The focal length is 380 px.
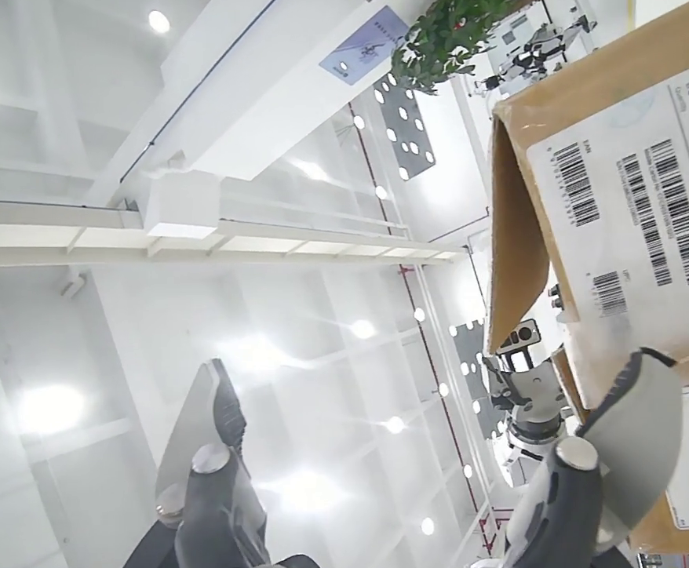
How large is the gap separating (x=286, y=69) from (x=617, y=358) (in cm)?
360.4

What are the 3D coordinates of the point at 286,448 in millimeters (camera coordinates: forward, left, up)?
(4657, 699, -2052)

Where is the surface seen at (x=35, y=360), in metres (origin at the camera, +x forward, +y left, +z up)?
(3.820, 2.884, -0.737)

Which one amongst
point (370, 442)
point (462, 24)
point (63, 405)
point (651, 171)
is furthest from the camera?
point (370, 442)

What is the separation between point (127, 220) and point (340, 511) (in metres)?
4.138

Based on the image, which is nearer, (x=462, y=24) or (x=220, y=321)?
(x=462, y=24)

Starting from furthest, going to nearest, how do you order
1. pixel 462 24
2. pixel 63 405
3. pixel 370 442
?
pixel 370 442 > pixel 63 405 > pixel 462 24

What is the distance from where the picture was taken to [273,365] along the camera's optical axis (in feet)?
16.286

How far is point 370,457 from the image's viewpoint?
5210 millimetres

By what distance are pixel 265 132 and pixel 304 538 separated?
445.4 centimetres

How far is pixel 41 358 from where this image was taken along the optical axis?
3850 millimetres

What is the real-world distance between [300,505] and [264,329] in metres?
2.179

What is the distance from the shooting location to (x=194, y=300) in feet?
15.672

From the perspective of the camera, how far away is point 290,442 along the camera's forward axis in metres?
4.705

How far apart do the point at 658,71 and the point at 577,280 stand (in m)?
0.084

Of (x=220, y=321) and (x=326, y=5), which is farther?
(x=220, y=321)

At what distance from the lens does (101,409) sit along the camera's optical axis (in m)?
3.970

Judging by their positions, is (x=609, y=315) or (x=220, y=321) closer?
(x=609, y=315)

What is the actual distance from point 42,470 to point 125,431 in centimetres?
71.2

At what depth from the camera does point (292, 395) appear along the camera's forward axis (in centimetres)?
491.8

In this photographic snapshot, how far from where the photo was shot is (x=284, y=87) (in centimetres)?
341.7

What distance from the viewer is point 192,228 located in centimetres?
428.4

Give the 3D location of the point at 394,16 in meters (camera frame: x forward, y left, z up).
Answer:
(2.967, -0.379, 1.975)
